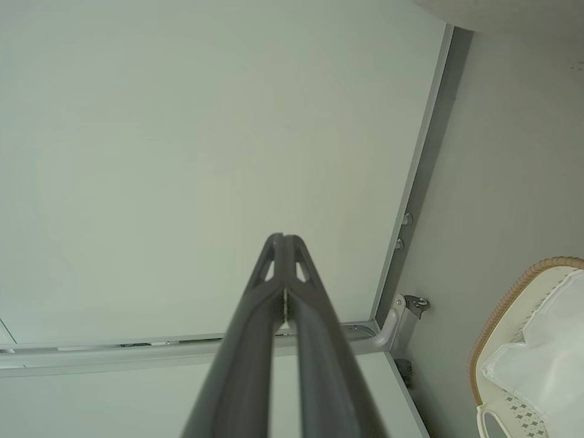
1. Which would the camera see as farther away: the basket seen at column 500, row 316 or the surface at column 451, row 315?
the surface at column 451, row 315
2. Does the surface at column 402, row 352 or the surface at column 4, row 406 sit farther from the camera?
the surface at column 402, row 352
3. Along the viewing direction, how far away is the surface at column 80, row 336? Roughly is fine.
0.88 m
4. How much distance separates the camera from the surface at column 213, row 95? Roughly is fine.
0.60 m
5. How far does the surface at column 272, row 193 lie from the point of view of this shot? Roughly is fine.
0.74 m
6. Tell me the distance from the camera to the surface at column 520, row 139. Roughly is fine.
0.54 m
